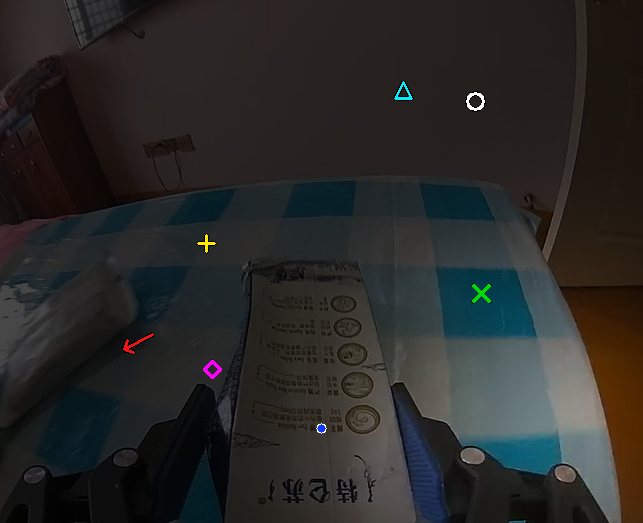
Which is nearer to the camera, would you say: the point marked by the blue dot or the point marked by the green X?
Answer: point marked by the blue dot
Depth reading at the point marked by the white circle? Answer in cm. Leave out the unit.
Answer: 100.7
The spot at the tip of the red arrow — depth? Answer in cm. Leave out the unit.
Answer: 17.9
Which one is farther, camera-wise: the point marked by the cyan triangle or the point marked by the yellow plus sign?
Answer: point marked by the cyan triangle
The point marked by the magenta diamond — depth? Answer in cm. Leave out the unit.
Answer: 16.4
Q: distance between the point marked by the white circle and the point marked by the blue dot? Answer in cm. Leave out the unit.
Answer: 123.5
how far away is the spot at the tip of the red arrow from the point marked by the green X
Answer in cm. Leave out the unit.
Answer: 22.2
